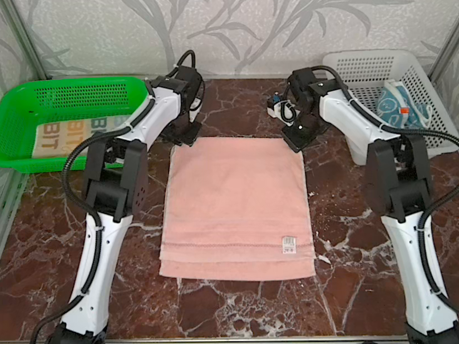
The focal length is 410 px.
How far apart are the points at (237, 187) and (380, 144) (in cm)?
42.1
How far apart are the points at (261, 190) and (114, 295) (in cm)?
39.6
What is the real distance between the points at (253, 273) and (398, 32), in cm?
78.1
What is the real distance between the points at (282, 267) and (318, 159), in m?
0.303
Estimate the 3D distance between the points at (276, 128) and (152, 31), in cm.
44.4
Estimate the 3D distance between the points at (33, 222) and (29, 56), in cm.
48.2
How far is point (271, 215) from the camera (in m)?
0.949
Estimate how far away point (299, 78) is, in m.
0.920
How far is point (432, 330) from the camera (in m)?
0.657
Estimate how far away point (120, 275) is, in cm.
86.7
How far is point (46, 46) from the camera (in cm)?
118.6
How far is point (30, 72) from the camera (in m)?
1.208
